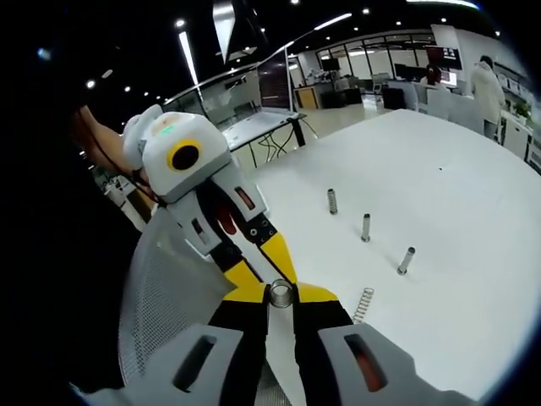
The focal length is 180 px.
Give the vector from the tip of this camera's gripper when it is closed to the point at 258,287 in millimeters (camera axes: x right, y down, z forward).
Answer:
(-16, -11, -20)

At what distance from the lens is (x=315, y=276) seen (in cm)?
27.1

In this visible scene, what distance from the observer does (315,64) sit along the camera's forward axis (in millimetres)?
4321

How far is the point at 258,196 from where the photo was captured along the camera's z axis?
15.7cm

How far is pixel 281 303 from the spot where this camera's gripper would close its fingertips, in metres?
0.014

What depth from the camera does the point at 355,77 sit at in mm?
3872

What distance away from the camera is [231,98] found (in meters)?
4.946

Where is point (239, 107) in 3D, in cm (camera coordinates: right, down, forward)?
(-121.9, -319.2, 506.3)

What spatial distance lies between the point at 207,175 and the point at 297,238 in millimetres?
236

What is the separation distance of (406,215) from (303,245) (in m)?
0.219

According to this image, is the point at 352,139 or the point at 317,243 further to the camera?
the point at 352,139

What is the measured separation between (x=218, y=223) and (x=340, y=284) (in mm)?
203

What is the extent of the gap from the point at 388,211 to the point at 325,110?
4.793 metres

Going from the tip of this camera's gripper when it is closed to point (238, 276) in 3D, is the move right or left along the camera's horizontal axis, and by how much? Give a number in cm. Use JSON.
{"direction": "left", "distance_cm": 3.5}

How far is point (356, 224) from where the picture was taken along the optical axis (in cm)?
32.3

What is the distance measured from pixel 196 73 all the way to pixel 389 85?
563.7 cm

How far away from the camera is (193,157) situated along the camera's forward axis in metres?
0.122

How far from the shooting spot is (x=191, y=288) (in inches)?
10.67

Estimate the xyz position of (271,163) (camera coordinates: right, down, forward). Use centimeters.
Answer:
(-2.1, -16.1, 65.4)

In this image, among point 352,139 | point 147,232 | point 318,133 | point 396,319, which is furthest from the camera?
point 318,133

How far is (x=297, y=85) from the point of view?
4801 millimetres

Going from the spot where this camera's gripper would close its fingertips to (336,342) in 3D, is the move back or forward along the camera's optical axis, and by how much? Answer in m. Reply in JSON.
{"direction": "back", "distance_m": 0.078}

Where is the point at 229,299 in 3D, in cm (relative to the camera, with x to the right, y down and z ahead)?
(-2.6, 5.0, 8.5)

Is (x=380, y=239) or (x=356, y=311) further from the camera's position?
(x=380, y=239)

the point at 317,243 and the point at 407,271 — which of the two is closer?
the point at 407,271

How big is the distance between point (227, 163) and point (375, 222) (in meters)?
0.287

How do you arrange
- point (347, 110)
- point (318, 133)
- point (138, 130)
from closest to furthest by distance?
point (138, 130) → point (318, 133) → point (347, 110)
